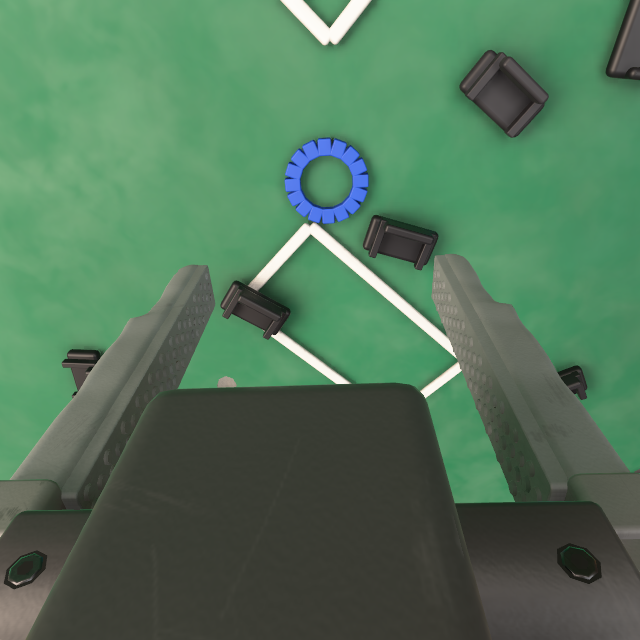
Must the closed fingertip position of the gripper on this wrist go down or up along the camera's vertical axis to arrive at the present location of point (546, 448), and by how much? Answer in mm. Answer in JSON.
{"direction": "down", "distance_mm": 38}

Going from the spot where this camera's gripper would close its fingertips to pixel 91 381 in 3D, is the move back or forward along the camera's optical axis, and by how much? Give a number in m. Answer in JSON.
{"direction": "back", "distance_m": 0.061}

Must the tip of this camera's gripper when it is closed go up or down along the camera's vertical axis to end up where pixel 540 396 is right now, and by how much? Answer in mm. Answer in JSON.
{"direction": "down", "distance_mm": 30}

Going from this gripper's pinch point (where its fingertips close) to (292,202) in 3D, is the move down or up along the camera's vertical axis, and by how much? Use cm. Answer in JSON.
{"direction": "up", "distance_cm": 6.0}

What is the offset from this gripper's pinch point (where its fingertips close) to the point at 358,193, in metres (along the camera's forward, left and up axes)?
(0.117, -0.024, 0.064)

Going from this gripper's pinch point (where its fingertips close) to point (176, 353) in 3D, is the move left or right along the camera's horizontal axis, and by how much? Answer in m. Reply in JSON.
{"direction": "left", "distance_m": 0.041}

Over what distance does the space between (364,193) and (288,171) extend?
4.9cm

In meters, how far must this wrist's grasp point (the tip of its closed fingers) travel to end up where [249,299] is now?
0.143

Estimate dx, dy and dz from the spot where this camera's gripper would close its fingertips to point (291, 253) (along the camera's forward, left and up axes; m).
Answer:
(0.139, 0.020, 0.030)

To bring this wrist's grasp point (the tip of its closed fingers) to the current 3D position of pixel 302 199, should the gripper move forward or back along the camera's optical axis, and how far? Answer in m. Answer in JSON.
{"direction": "forward", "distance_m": 0.120}

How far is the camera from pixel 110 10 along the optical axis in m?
0.244

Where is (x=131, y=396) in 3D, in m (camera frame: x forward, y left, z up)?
(0.103, 0.042, -0.017)

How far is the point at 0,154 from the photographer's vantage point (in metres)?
0.283

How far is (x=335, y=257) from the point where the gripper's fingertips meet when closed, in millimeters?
149

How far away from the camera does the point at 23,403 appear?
386 millimetres

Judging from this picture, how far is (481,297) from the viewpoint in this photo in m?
0.132

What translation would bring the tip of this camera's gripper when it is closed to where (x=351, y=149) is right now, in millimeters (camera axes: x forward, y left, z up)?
(104, -18, 87)

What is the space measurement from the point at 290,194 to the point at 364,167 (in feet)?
0.159

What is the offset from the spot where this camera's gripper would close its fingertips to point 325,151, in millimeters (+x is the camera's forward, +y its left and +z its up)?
(105, -3, 86)

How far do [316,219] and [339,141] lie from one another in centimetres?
4.9
